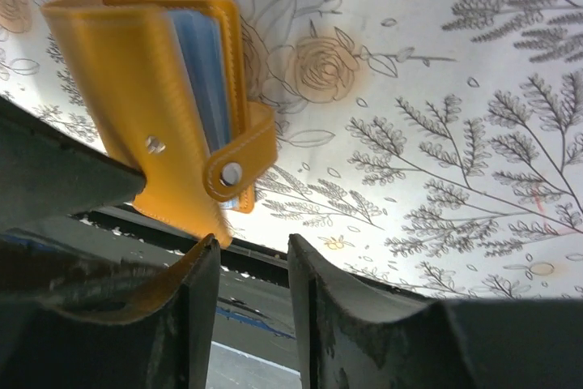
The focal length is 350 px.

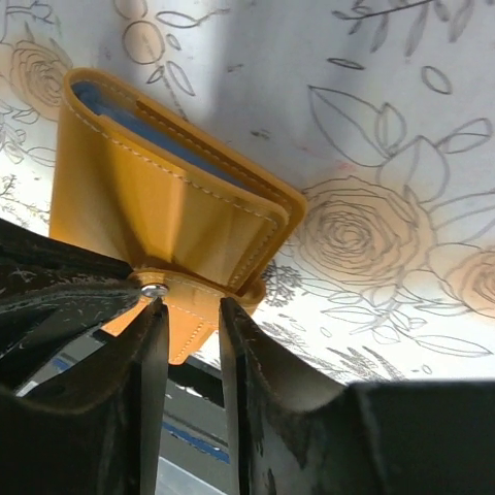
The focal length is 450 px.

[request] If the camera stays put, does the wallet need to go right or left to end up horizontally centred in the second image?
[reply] right
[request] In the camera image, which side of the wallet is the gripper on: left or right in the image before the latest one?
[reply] right
